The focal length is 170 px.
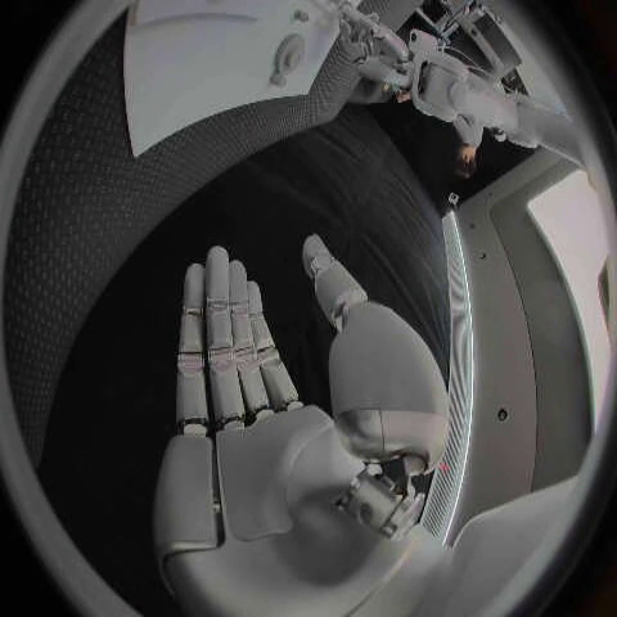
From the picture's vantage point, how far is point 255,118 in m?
0.25

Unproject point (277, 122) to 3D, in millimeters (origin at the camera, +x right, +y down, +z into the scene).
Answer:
(-62, -350, 319)

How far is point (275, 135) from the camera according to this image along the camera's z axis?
0.36 m

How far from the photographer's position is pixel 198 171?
0.22 metres

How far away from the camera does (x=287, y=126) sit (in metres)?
0.37

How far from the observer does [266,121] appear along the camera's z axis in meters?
0.28

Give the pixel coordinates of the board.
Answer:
(206, 66)

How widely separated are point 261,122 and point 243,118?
0.222 feet

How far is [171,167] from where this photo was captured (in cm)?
16.5

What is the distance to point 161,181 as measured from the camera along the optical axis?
0.16 meters

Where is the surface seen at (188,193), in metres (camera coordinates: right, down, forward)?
(-0.195, -0.156, 0.233)

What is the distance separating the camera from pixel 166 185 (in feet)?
0.58
